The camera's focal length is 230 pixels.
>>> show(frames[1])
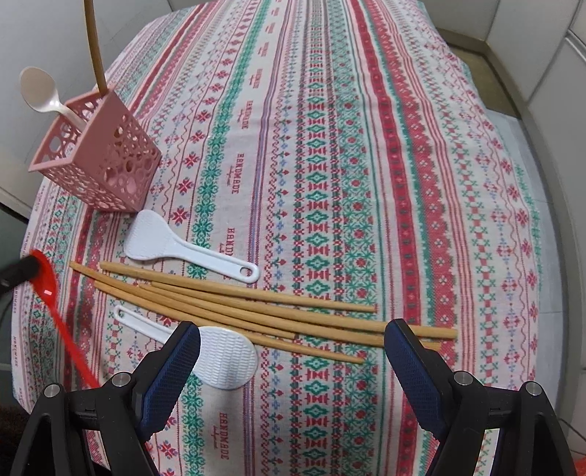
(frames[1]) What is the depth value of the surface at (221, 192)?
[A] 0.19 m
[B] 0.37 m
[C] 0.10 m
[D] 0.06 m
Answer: A
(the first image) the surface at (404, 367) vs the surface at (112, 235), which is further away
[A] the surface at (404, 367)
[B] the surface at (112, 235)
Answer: B
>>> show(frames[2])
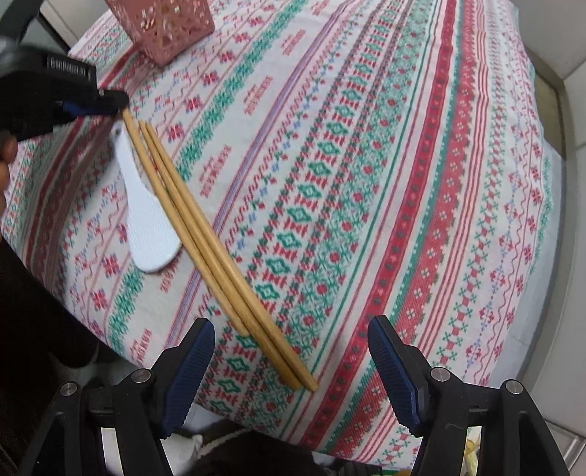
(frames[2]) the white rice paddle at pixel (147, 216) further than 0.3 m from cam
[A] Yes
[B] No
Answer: B
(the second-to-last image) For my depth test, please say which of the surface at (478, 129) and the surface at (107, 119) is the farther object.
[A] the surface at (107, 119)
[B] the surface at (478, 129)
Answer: B
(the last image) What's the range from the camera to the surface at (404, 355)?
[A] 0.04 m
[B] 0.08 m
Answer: B
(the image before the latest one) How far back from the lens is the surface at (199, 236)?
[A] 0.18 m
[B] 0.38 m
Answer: A
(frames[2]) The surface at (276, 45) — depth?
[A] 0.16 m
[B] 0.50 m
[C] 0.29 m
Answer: A
